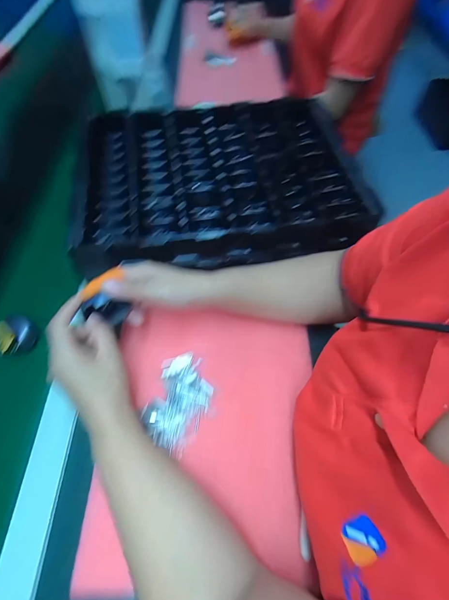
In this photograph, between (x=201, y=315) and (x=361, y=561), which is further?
(x=201, y=315)

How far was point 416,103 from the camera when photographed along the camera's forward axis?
1.927 metres

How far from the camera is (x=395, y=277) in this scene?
239mm

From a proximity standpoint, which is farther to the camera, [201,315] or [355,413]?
[201,315]

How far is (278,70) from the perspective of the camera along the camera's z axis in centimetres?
90.4

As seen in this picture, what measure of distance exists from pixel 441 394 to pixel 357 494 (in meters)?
0.092

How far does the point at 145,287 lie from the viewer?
1.054 feet

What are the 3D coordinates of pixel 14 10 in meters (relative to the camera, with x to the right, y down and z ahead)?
(-0.513, -0.699, 0.691)

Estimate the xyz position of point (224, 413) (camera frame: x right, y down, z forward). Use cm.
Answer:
(0.0, 15.7, 36.5)

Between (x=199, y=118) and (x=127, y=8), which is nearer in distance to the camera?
(x=127, y=8)

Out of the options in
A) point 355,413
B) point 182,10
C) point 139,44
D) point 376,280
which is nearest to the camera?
point 355,413

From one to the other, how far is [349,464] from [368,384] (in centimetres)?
6.5

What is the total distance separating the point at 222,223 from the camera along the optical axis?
40.8 cm

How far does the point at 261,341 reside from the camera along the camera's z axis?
391 millimetres

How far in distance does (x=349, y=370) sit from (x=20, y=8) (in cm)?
107.1

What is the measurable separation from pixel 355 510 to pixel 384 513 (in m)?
0.023

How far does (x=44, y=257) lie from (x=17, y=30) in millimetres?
641

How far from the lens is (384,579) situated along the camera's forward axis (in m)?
0.146

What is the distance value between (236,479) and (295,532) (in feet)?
0.259

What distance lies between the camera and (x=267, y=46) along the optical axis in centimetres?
83.2

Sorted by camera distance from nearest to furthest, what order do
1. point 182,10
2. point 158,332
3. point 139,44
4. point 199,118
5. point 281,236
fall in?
1. point 158,332
2. point 281,236
3. point 139,44
4. point 199,118
5. point 182,10

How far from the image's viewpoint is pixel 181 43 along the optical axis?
109.7 centimetres

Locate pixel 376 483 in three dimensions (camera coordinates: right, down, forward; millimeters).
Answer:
(105, 128, 183)
